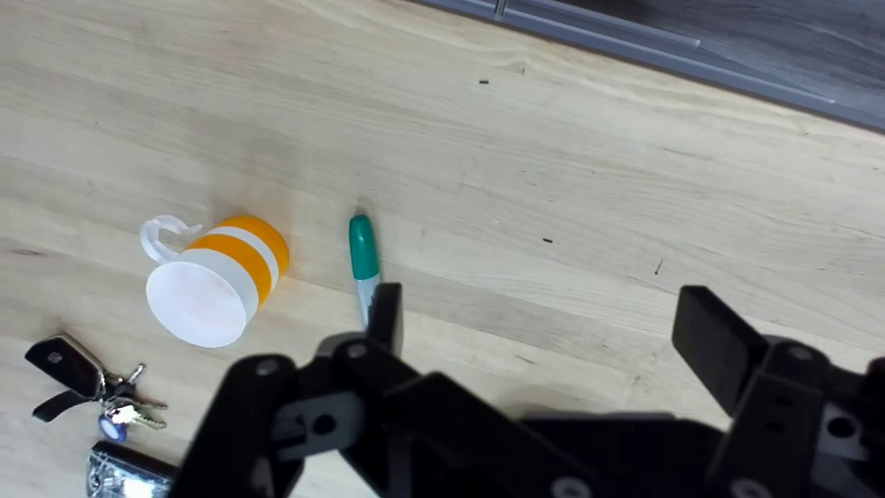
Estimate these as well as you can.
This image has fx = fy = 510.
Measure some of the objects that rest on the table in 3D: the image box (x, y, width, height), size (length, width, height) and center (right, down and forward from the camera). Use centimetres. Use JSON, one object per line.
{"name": "orange and white mug", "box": [140, 215, 149, 132], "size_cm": [9.3, 7.1, 8.4], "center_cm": [-17.4, 1.2, 39.0]}

